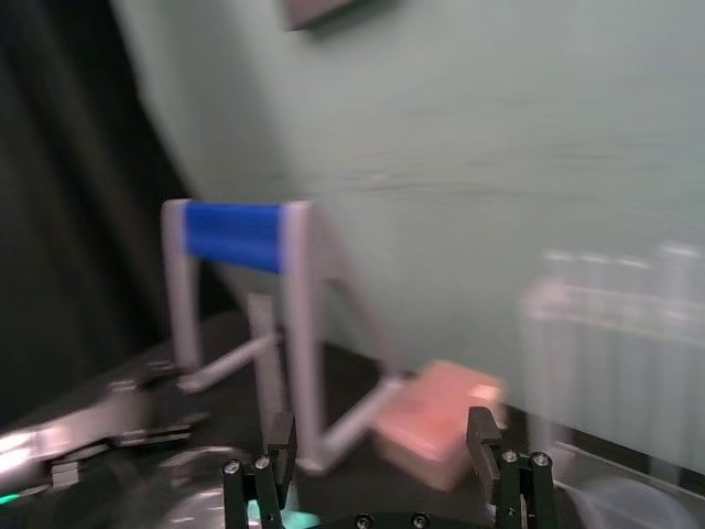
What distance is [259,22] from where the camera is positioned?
34.93 inches

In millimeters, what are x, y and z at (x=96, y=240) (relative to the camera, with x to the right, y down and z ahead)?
(-614, -72, 1015)

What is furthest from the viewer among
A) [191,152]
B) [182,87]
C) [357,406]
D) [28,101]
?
[191,152]

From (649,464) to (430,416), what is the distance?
0.195 m

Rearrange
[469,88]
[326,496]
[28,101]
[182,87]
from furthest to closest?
[182,87]
[28,101]
[469,88]
[326,496]

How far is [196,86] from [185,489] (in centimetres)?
108.4

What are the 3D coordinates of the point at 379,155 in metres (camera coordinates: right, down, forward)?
(0.042, -0.216, 0.813)

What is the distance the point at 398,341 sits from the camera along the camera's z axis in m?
1.009

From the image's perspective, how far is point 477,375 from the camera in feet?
1.521

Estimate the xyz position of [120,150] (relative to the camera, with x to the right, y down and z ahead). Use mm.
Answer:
(-507, -260, 925)

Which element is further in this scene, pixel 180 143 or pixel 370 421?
pixel 180 143

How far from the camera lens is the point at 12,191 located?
1003 millimetres

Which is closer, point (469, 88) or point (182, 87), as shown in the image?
point (469, 88)

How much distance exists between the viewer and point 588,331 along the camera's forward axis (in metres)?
0.616

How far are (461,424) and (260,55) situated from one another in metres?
0.857

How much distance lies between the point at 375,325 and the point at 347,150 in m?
0.485

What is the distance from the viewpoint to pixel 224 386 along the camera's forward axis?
2.147ft

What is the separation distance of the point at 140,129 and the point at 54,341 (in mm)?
588

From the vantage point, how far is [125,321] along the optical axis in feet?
3.488

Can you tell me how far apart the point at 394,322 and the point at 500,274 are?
12.61 inches

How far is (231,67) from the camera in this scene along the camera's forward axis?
39.97 inches

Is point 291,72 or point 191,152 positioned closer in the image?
point 291,72

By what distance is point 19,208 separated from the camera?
1.014 metres
